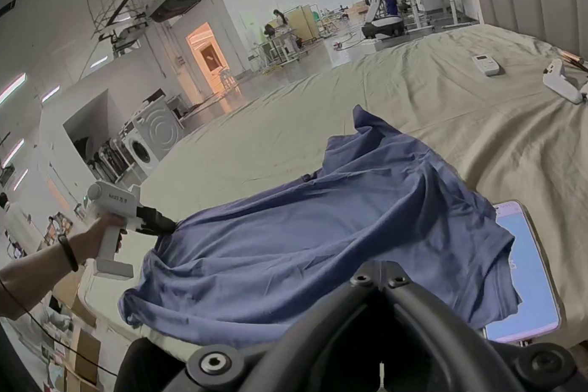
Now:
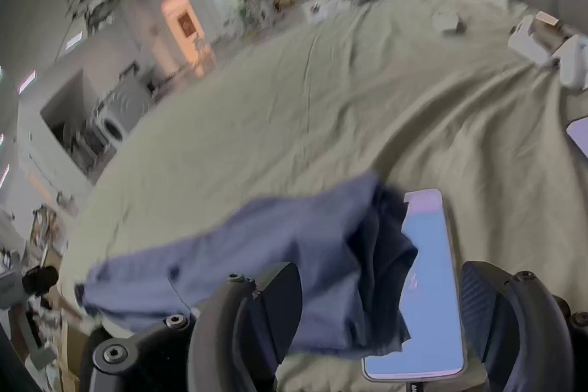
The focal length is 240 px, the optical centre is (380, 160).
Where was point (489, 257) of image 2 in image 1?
[561, 242]
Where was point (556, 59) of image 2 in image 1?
[583, 94]
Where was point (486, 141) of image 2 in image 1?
[543, 163]
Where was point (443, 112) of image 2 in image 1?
[505, 142]
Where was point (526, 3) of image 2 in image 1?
[550, 43]
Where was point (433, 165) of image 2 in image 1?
[507, 182]
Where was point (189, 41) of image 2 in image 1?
[214, 73]
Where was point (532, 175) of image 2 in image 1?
[579, 185]
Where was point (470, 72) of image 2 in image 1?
[519, 109]
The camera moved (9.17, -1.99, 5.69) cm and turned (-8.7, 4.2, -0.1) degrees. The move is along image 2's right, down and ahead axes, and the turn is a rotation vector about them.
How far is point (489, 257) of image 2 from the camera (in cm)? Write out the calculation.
Match in image 1: (561, 242)
Lens distortion: too large to triangulate
Estimated depth: about 16.9 cm
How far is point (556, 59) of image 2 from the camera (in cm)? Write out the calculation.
Match in image 1: (583, 94)
Lens distortion: too large to triangulate
Estimated depth: about 30.0 cm
